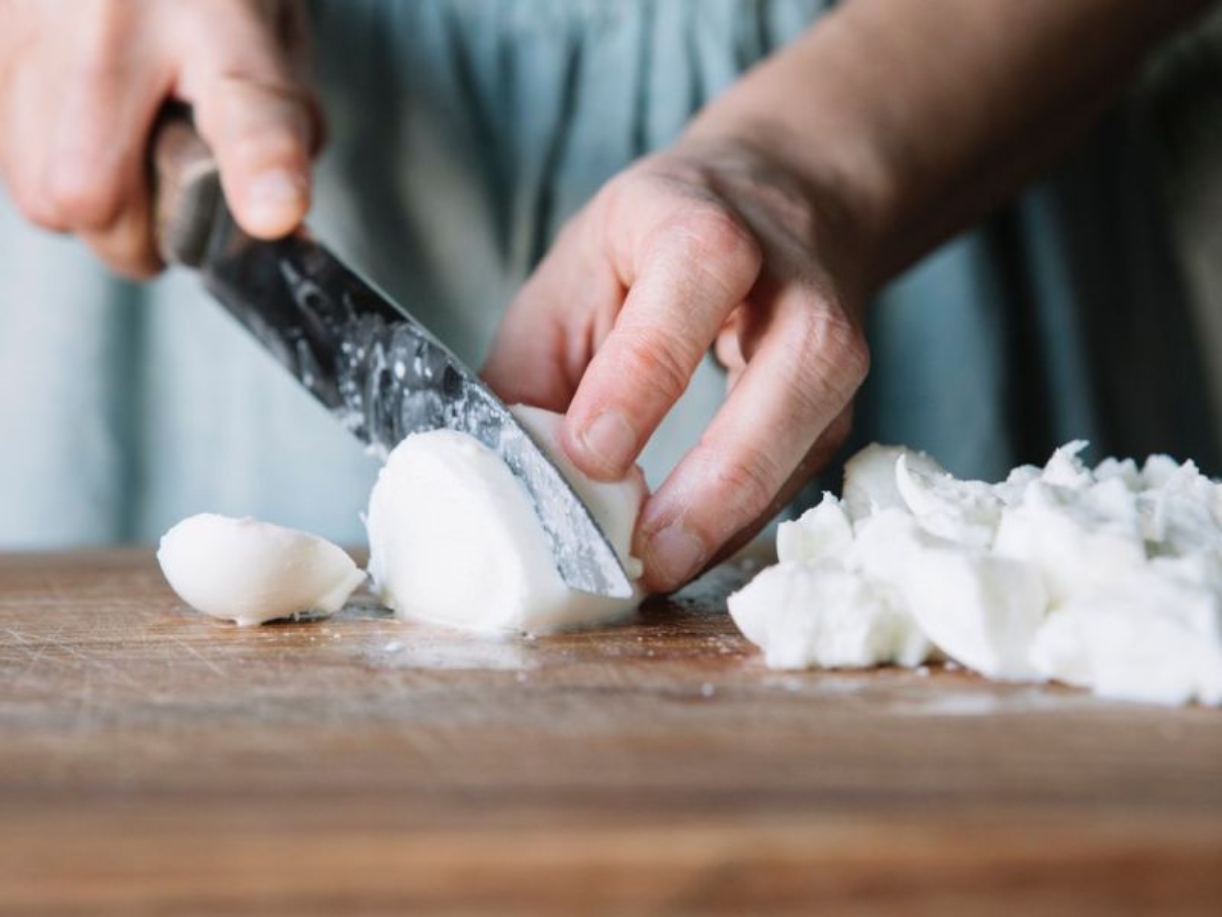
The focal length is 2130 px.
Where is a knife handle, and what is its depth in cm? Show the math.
Location: (182, 188)
Edges: (176, 103), (188, 266)
Span in the image = √((188 - 176)² + (266 - 103)²) = 163 px
True span ≈ 4.6 cm
Depth = focal length · true span / span in the image = 2130 · 4.6 / 163 = 60.1 cm
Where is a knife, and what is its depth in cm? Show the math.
Location: (358, 344)
Edges: (151, 170), (628, 583)
Span in the image = √((628 - 151)² + (583 - 170)²) = 631 px
True span ≈ 16.5 cm
Depth = focal length · true span / span in the image = 2130 · 16.5 / 631 = 55.7 cm
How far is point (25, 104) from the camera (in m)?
0.63
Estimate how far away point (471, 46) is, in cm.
74.3
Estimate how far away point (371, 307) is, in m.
0.54
